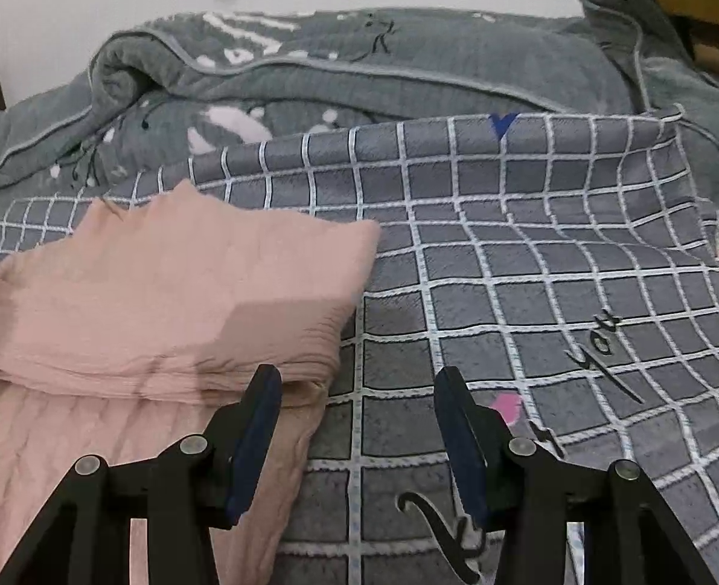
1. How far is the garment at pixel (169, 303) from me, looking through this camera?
22.2 centimeters
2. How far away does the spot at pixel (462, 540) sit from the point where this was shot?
11.3 centimeters
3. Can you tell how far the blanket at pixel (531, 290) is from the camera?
22.4 centimeters
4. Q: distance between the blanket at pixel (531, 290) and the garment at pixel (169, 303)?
23.6 centimeters
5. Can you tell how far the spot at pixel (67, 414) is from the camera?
15.4 centimeters
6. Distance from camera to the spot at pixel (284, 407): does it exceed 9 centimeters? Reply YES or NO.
YES
